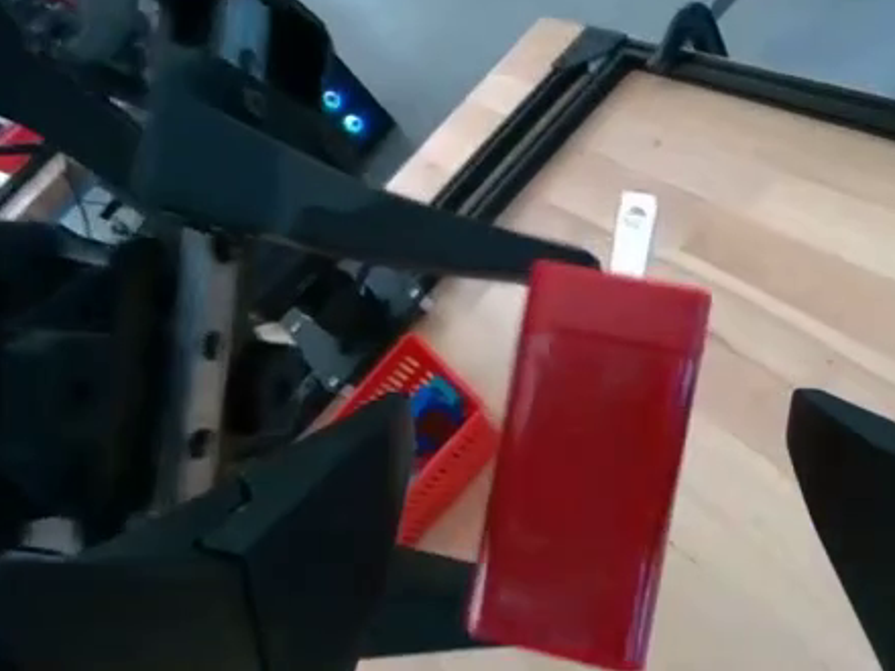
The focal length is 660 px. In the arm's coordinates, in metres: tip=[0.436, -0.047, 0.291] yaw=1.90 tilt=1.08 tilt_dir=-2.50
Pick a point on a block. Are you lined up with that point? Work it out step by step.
Block: pixel (590, 462)
Where the gripper would land if it went straight down: (609, 421)
Gap right in the image ≈ 0.001 m
Gap up in the image ≈ -0.011 m
Image right, in the arm's axes = (cos(yaw), sin(yaw)) = (cos(1.90), sin(1.90)) = (-0.323, 0.946)
Image up, in the arm's axes = (-sin(yaw), cos(yaw)) = (-0.946, -0.323)
Move = gap right × image right + gap up × image up = 0.001 × (-0.323, 0.946) + (-0.011) × (-0.946, -0.323) = (0.010, 0.004) m
Target = tip + move = (0.436, -0.047) + (0.010, 0.004) = (0.446, -0.043) m
Length of the move = √(0.010² + 0.004²) = 0.011 m
Lined up (within 0.02 m)? 0.011 < 0.02, so yes
